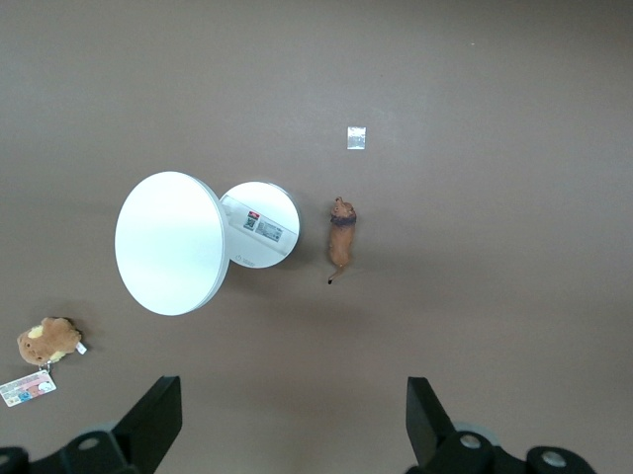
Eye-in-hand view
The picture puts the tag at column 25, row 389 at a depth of 590mm.
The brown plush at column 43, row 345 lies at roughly 551mm from the camera.
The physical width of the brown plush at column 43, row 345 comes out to 56mm.
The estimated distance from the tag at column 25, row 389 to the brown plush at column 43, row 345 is 104mm.
